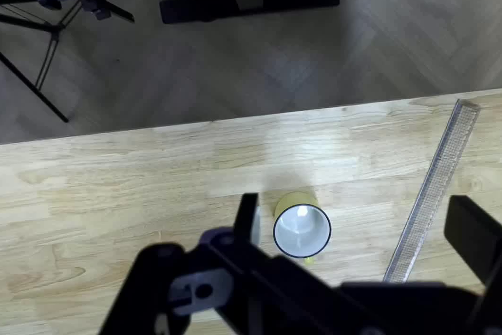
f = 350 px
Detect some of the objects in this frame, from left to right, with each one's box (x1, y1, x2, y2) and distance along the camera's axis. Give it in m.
- yellow enamel mug: [273, 192, 332, 258]; 0.655 m
- clear plastic ruler: [383, 100, 480, 282]; 0.638 m

